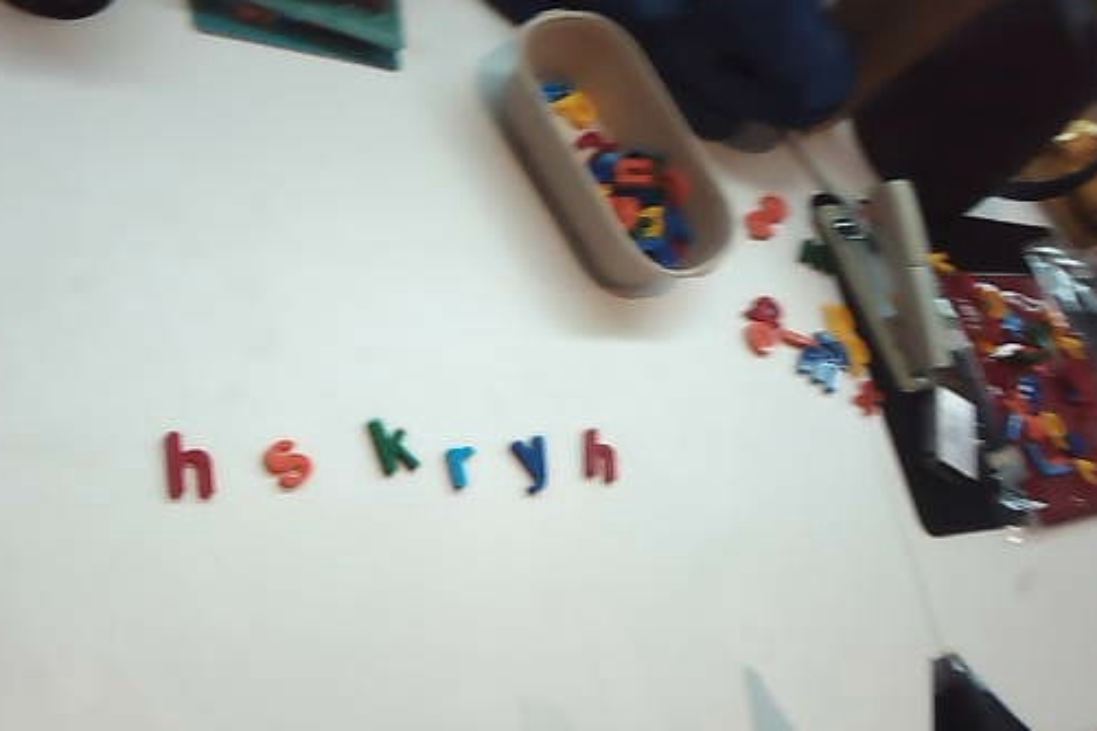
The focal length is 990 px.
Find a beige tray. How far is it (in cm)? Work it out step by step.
Pixel: (583, 49)
Opposite edges: (533, 21), (686, 276)
Size in the image = √((686 - 533)² + (276 - 21)²) = 297 px
True size ≈ 18.8 cm
Distance from the camera = focal length × true size / size in the image = 990 × 18.8 / 297 = 62.7 cm
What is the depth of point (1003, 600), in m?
0.75
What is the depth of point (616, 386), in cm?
62.7
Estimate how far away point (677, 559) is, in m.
0.60
